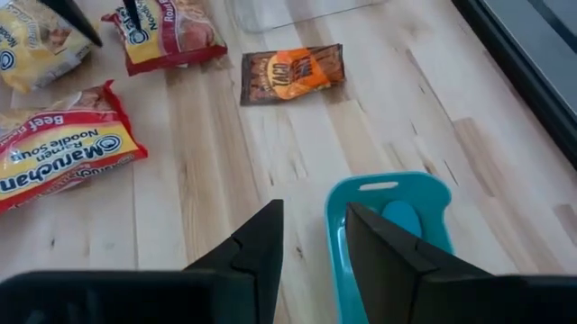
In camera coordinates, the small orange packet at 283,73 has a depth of 14 inches.
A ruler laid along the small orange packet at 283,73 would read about 5 inches.
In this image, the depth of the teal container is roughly 10 inches.
